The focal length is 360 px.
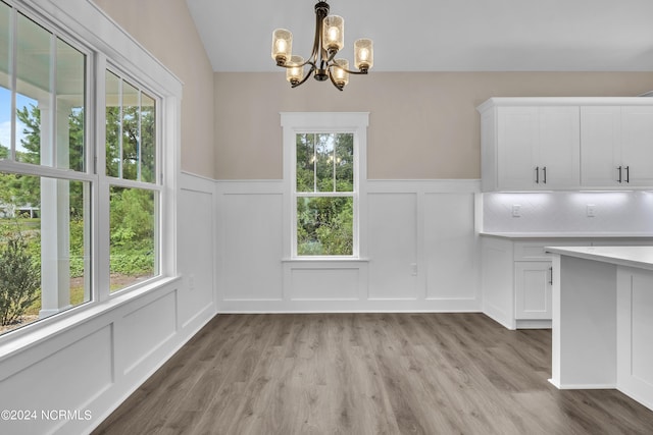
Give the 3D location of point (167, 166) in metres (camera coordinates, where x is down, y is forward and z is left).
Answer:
(-0.44, 3.11, 1.38)

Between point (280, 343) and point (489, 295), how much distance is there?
2.49 metres

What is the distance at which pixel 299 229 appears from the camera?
14.5 ft

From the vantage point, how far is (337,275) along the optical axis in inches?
170

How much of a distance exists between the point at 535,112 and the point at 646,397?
2862mm

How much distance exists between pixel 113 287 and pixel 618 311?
11.0 ft

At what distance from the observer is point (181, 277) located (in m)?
3.15

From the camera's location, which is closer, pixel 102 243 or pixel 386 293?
pixel 102 243

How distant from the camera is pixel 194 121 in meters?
3.64

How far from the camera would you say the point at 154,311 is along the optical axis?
272 cm

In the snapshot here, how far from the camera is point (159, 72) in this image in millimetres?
2836

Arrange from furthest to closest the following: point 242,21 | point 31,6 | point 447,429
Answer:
1. point 242,21
2. point 447,429
3. point 31,6

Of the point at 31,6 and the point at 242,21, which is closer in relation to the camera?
the point at 31,6

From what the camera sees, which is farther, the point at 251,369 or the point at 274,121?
the point at 274,121

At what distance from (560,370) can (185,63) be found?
400 centimetres

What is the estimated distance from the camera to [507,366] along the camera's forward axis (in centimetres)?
281

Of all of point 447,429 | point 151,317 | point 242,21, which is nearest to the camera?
point 447,429

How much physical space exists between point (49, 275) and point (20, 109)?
2.65 ft

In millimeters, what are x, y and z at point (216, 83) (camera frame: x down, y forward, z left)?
(-1624, 4316, 1322)

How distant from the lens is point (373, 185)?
4.32 meters

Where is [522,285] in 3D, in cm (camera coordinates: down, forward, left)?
(70, 367, -201)

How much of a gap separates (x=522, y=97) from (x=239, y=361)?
13.8 feet

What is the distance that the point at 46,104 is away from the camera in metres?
1.81
